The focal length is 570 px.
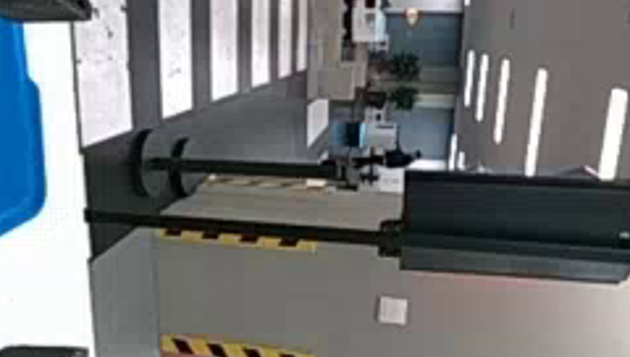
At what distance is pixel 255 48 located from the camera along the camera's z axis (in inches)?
172.83

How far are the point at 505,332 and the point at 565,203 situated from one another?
104.2 cm

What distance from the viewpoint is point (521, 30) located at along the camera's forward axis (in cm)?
796.0

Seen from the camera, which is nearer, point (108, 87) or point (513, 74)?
point (108, 87)

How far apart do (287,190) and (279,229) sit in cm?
153.1

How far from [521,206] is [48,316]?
1472 millimetres

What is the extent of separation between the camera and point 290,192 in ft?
10.670

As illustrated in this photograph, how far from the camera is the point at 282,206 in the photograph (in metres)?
2.994

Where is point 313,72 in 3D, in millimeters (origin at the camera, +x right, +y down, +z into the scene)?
(-26, -1359, 7286)

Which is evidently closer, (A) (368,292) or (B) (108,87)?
(B) (108,87)

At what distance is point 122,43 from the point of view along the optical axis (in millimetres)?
2325

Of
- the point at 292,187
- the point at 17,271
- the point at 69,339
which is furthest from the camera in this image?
the point at 292,187

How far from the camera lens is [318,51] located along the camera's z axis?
288.69 inches

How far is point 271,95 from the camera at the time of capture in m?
5.073

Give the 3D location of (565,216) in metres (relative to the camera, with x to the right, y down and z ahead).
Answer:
(0.762, 0.117, 1.751)

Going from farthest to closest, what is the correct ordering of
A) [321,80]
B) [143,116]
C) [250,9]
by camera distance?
[321,80] → [250,9] → [143,116]

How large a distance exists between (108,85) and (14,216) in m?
1.885

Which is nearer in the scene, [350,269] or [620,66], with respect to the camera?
[350,269]

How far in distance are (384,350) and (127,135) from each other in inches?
60.98

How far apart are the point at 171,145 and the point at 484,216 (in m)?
1.729

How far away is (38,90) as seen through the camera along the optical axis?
0.503 metres

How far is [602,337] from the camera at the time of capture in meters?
2.528

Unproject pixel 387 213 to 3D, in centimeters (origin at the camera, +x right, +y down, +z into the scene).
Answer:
(36.8, 18.4, 295.0)
